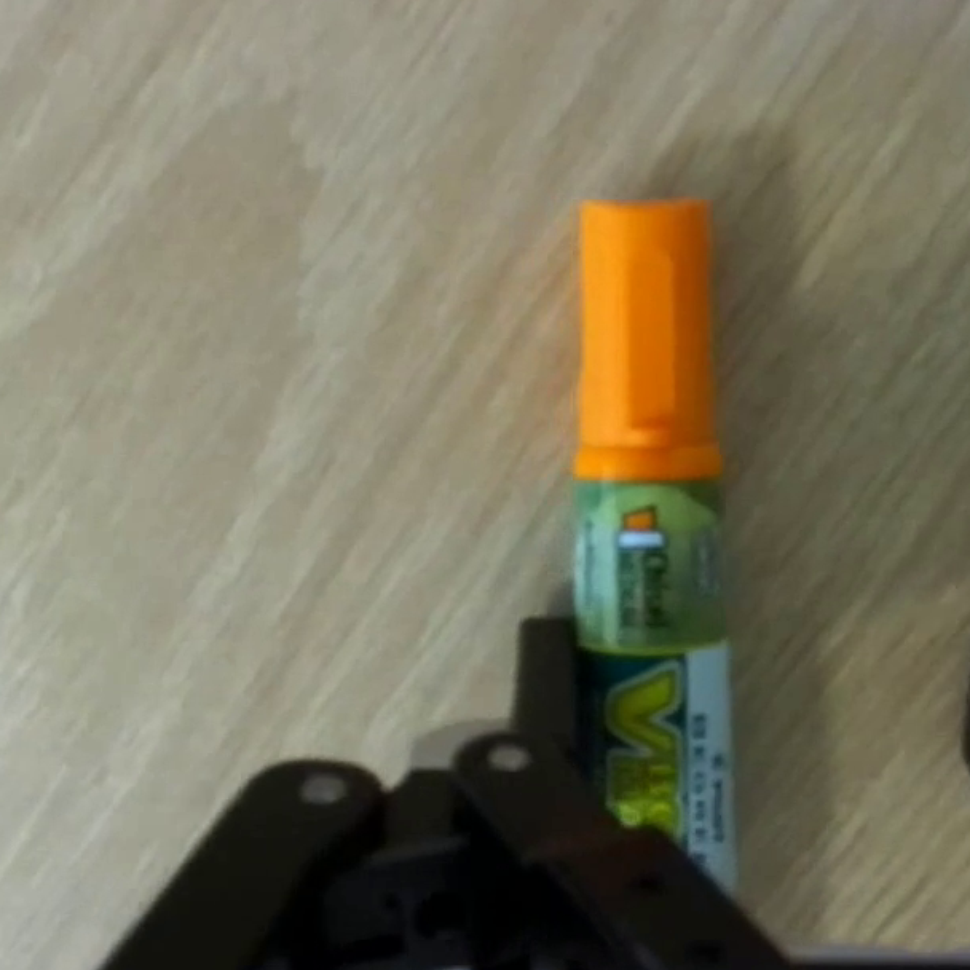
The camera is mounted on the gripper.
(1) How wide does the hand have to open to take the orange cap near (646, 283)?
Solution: 1.7 centimetres.
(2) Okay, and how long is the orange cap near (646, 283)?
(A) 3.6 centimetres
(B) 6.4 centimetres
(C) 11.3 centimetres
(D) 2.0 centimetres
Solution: (A)
